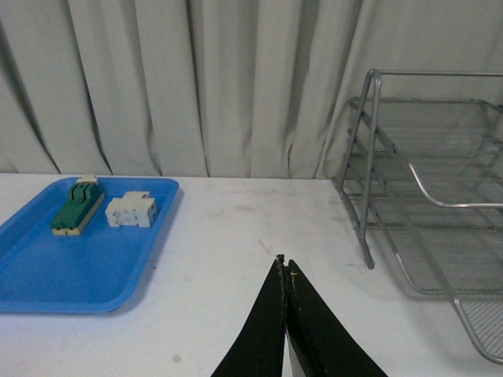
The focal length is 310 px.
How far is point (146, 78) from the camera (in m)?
0.568
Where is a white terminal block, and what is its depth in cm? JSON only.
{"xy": [135, 208], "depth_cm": 53.6}
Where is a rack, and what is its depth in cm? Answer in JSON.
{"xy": [420, 180], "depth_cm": 34.7}
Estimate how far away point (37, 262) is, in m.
0.480
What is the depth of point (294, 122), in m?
0.624
